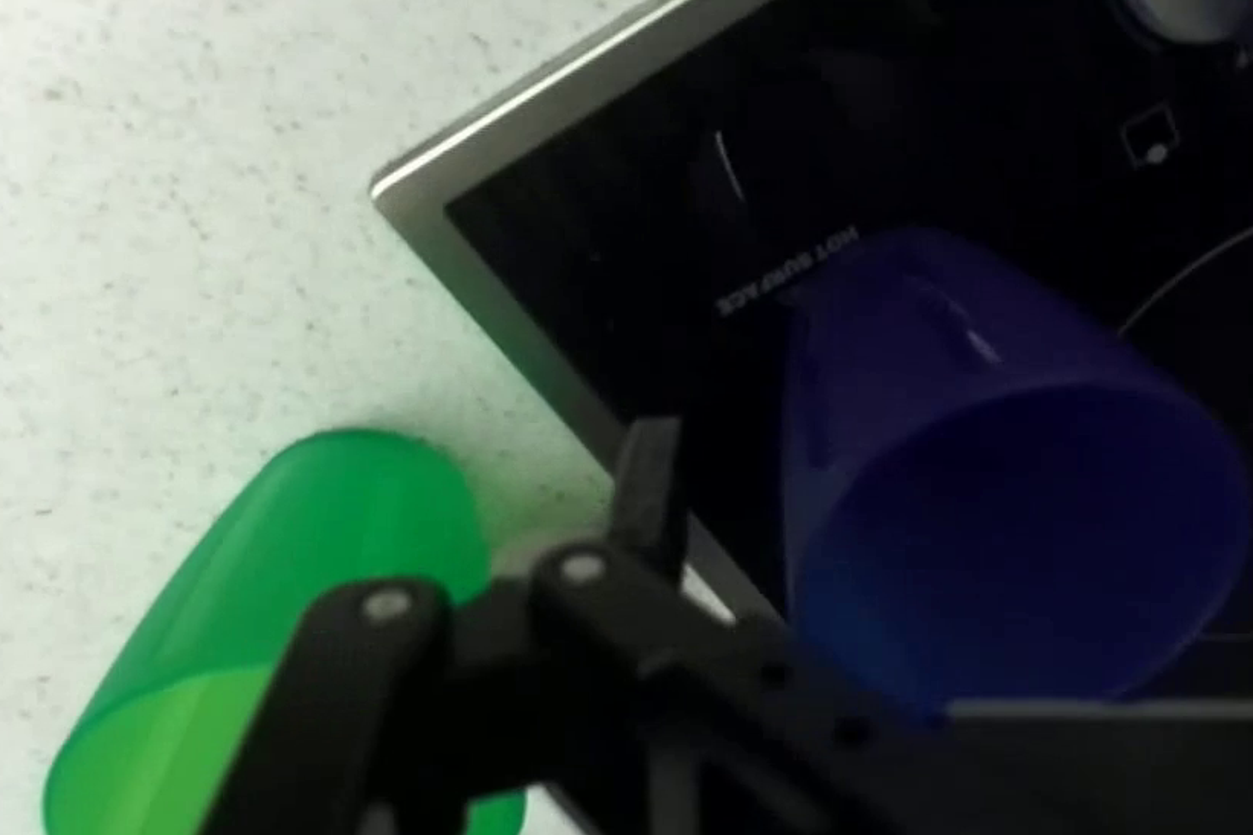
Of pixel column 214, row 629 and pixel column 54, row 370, pixel column 54, row 370 is lower.
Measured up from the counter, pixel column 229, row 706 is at 81 millimeters.
